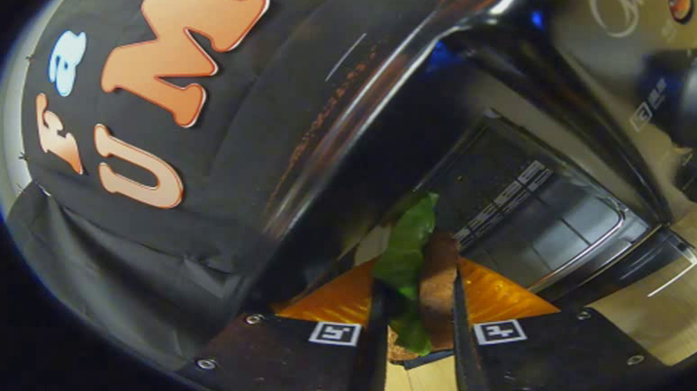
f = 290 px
Tell me how far into the scene the sandwich seen at x=436, y=282 sits, measured from the camera.
Answer: 10.7 cm.
Depth of point x=329, y=297 from the viewer?
Answer: 10.6 cm.
Could you estimate how far point x=234, y=343 is from the camera?
Answer: 7.2 cm.
Which of point x=390, y=178 or point x=453, y=285 is the shorter distance from the camera?
Answer: Point x=390, y=178.
How far away does point x=647, y=198 sit from the point where this was shot?
Answer: 7.7 cm.
Please verify whether the lens is less than 20 cm from point x=494, y=310. Reply YES or NO.
Answer: YES.
Depth reading at point x=341, y=306?
Answer: 9.9 cm.
